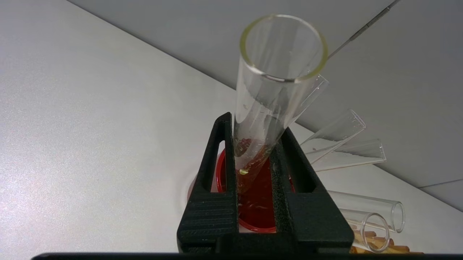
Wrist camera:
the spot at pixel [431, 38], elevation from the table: 20 centimetres
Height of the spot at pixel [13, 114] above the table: 0 centimetres
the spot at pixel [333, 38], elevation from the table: 14 centimetres
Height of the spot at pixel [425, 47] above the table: 19 centimetres
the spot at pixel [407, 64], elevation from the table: 17 centimetres
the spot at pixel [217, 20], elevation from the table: 8 centimetres
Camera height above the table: 25 centimetres
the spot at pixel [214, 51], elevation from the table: 4 centimetres
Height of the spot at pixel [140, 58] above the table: 0 centimetres
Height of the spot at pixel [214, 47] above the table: 4 centimetres
